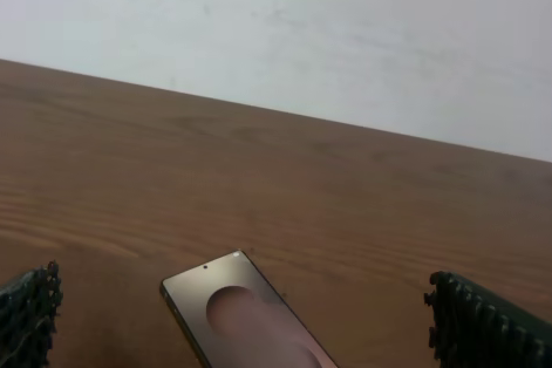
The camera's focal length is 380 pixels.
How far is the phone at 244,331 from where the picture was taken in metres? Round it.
0.26 metres
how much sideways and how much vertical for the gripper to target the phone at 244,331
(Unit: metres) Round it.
left 0.01 metres / down 0.15 metres
